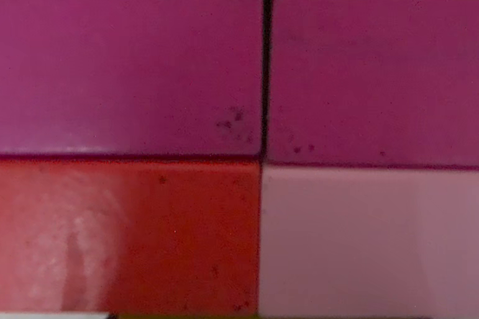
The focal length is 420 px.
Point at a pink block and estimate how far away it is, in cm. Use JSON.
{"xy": [414, 240], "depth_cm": 7.9}
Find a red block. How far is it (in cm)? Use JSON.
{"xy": [91, 234], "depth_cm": 7.7}
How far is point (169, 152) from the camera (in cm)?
7.4
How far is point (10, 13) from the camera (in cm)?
6.8
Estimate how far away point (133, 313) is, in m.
0.081
